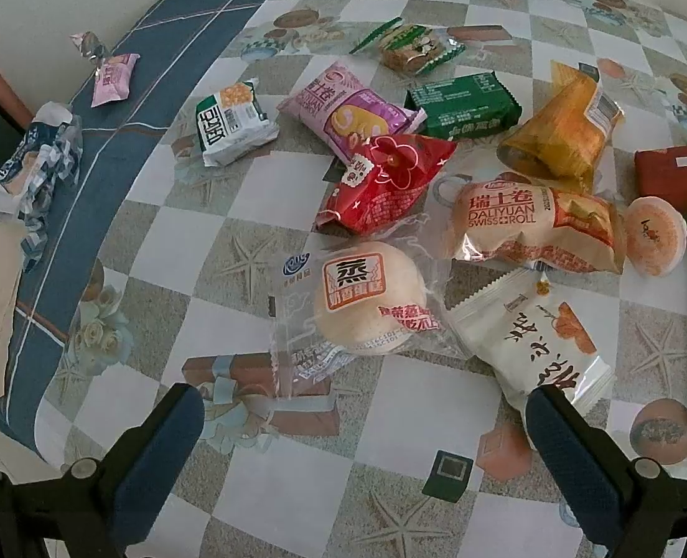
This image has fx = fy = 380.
<question>I'd like to know which is nearer the camera: the spot at column 68, row 400 or the spot at column 167, row 516. Tell me briefly.</question>
<answer>The spot at column 167, row 516 is closest.</answer>
<question>What depth would a depth sensor at the camera report for the spot at column 129, row 482? Tell me briefly.</question>
<answer>Its depth is about 6.3 centimetres.</answer>
<question>Estimate how far the spot at column 167, row 516 lies from the spot at column 129, row 482 in the physical scene. Tell me briefly.</question>
<answer>I'd say 16.5 centimetres.</answer>
